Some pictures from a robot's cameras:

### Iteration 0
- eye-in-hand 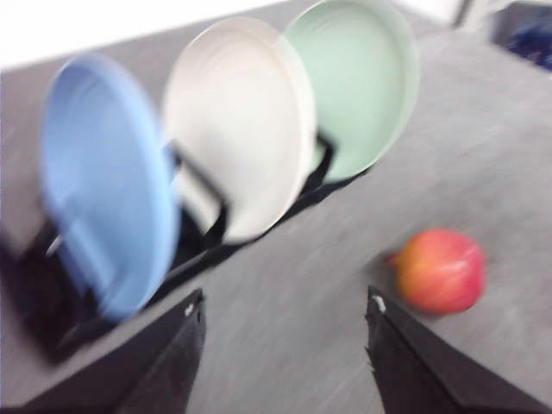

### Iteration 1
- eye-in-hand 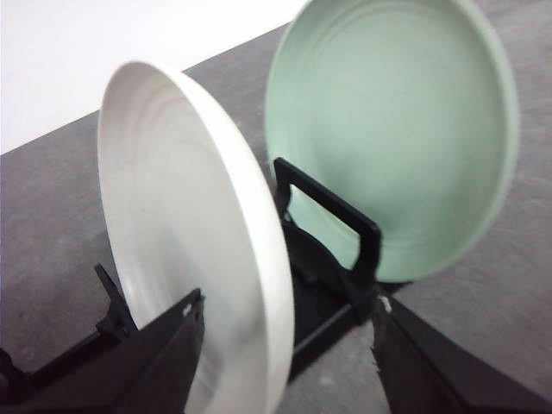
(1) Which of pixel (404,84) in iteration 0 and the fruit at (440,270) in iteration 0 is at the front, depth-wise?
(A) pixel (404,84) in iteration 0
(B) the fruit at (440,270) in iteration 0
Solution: B

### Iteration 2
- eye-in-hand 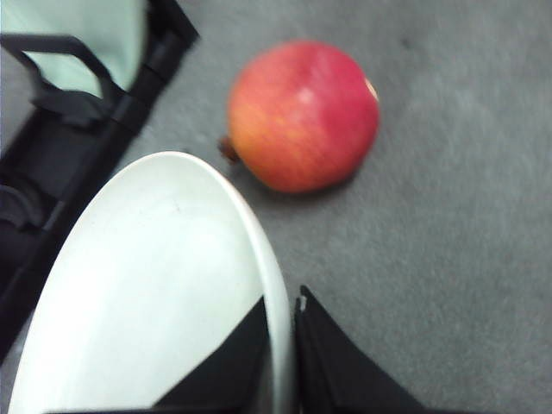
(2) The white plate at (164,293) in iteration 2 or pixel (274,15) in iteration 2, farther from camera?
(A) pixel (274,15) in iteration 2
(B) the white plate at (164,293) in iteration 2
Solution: A
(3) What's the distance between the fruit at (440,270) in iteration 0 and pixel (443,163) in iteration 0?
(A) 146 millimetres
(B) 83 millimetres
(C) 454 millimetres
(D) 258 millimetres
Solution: D

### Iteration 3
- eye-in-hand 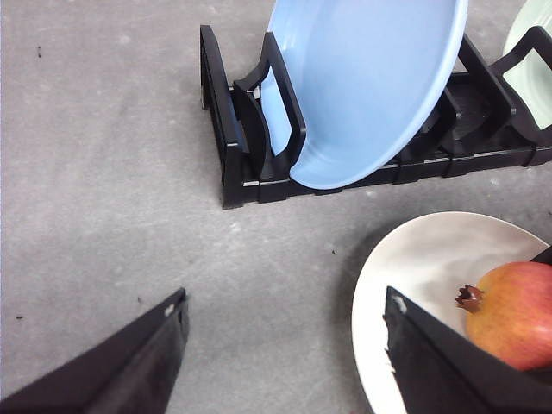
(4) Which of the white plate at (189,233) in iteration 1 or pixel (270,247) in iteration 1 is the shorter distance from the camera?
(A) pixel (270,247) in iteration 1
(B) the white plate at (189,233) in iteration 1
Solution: A
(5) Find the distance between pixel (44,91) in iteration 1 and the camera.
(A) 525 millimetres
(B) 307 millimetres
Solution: A
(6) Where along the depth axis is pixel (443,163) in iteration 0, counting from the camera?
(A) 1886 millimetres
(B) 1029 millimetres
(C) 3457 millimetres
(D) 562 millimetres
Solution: D
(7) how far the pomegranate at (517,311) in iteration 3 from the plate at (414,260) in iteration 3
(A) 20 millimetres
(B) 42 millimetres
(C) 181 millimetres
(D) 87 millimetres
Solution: D
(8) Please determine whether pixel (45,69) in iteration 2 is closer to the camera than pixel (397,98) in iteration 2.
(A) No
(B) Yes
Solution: A
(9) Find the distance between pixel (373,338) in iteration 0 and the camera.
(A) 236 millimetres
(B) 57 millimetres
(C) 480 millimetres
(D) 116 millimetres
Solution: D
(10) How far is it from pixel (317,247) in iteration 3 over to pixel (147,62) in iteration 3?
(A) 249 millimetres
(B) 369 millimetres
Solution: A
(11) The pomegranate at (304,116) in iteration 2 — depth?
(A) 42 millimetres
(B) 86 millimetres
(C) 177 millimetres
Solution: C
